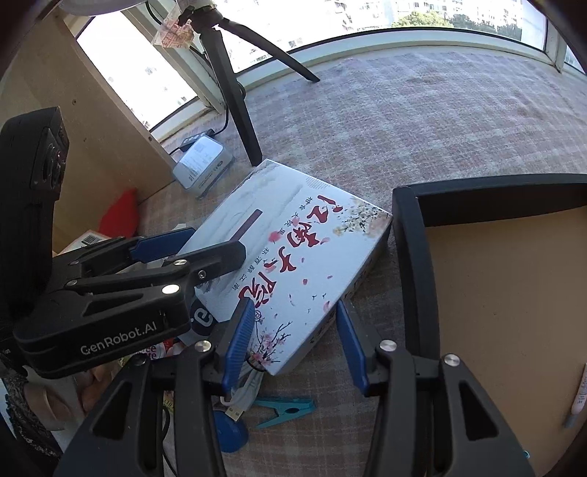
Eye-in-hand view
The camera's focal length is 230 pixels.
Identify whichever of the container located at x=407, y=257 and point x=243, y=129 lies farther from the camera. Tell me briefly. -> Point x=243, y=129 is further.
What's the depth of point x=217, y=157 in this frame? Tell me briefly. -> Estimated at 23.1 centimeters.
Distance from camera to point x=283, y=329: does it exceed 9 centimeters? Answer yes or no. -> Yes
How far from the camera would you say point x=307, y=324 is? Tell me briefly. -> Around 11.6 centimeters.
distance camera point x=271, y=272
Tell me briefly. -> I'd say 13.4 centimeters.
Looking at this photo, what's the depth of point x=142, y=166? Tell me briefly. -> I'd estimate 25.3 centimeters.
